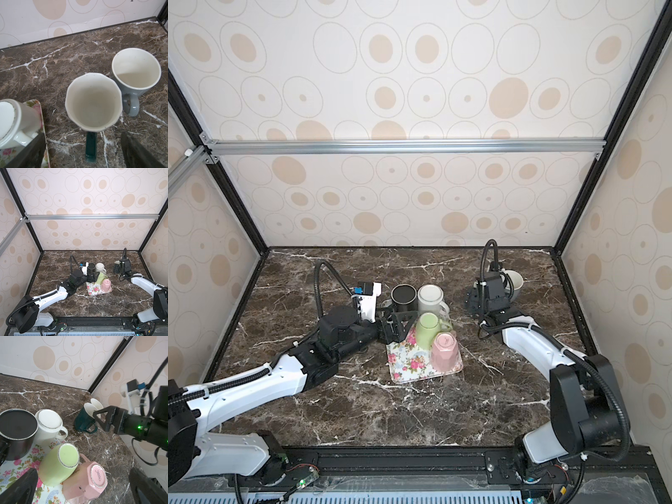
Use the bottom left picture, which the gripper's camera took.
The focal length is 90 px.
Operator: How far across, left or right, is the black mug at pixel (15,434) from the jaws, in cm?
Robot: Best guess: 13.4 centimeters to the left.
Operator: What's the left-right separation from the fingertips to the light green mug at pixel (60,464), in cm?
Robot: 4.8 centimeters to the left to line up with the light green mug at pixel (60,464).
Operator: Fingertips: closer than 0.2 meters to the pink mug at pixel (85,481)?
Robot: Yes.
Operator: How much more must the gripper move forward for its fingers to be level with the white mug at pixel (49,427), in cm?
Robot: Something like 15.9 centimeters.
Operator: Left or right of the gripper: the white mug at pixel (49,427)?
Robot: left
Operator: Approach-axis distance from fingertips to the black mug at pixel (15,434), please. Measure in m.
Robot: 0.092 meters forward.
